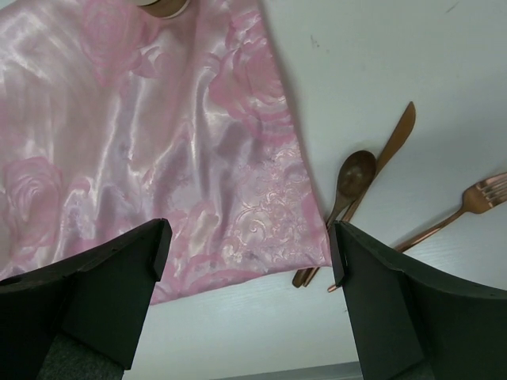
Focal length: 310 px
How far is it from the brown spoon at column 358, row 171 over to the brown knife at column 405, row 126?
Straight line: 6.3 centimetres.
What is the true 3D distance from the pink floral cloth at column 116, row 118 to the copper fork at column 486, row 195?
Just about 38.4 centimetres.
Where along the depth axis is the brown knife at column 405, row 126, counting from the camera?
Roughly 29.4 centimetres from the viewpoint.
